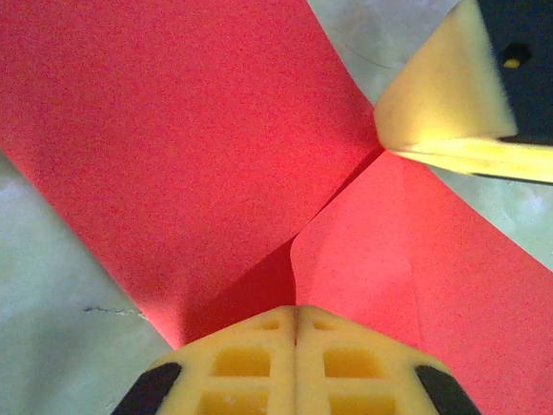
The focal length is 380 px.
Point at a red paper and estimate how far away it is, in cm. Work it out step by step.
Location: (175, 100)
Opposite edges: (4, 151), (370, 151)
Apparent size = 370 - 4 = 366 px
Physical size ≈ 10.0 cm
Distance from the camera = focal length * physical size / apparent size = 380 * 10.0 / 366 = 10.4 cm
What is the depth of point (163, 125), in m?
0.097
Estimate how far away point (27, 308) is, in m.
0.074
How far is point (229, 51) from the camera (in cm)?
11.2
